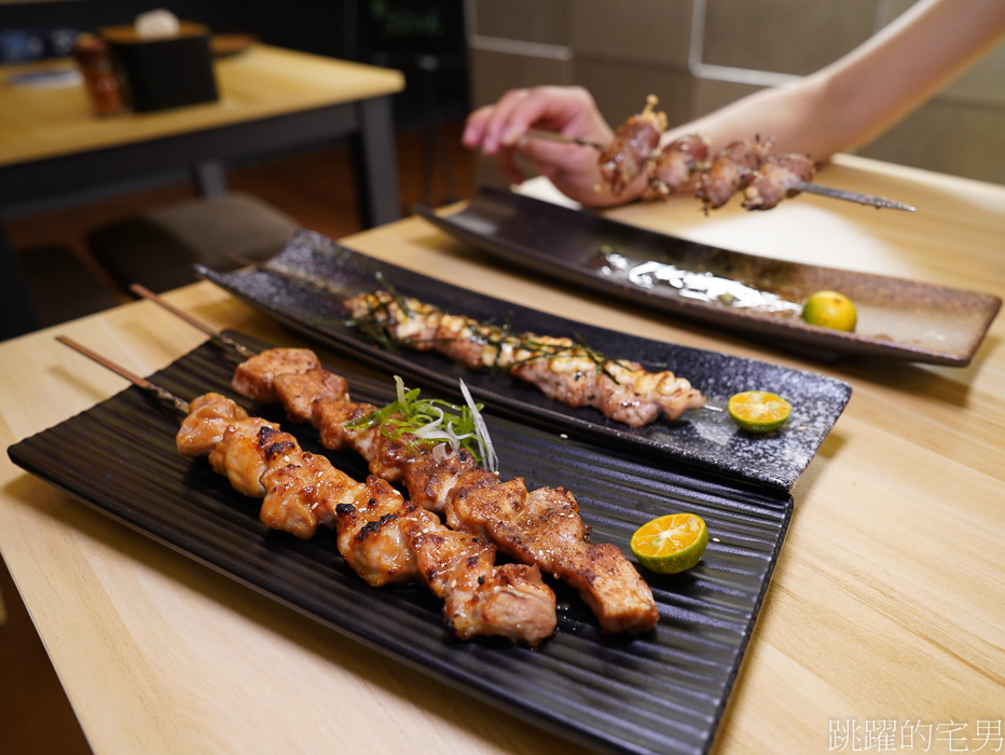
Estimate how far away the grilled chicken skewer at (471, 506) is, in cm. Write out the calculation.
Edge pixels: (260, 352), (658, 611)
Real size ≈ 21.6 cm
Size in the image = √((658 - 260)² + (611 - 352)²) = 475 px
Focal length ≈ 730 px
Distance = focal length × real size / size in the image = 730 × 21.6 / 475 = 33.2 cm
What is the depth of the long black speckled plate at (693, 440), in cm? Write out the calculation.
Edge pixels: (197, 268), (821, 444)
Real size ≈ 39.2 cm
Size in the image = √((821 - 197)² + (444 - 268)²) = 648 px
Distance = focal length × real size / size in the image = 730 × 39.2 / 648 = 44.2 cm
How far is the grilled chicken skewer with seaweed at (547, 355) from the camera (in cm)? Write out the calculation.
Edge pixels: (345, 300), (686, 409)
Real size ≈ 21.9 cm
Size in the image = √((686 - 345)² + (409 - 300)²) = 358 px
Distance = focal length × real size / size in the image = 730 × 21.9 / 358 = 44.7 cm
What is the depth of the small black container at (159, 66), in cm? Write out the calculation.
Edge pixels: (110, 57), (213, 57)
Real size ≈ 12.2 cm
Size in the image = 213 - 110 = 103 px
Distance = focal length × real size / size in the image = 730 × 12.2 / 103 = 86.5 cm
